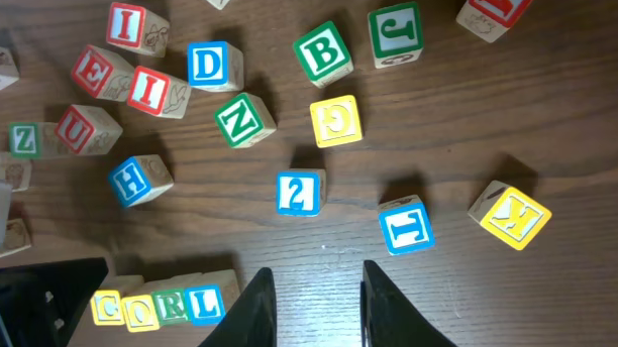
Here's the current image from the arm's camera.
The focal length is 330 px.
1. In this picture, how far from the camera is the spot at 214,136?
~26.5 centimeters.
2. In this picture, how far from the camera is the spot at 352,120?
~21.2 centimeters.
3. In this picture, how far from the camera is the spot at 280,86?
~25.0 centimeters.
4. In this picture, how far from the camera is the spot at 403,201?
~22.4 centimeters.
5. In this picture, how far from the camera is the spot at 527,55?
~21.6 centimeters.
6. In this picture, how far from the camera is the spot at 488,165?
~22.7 centimeters.
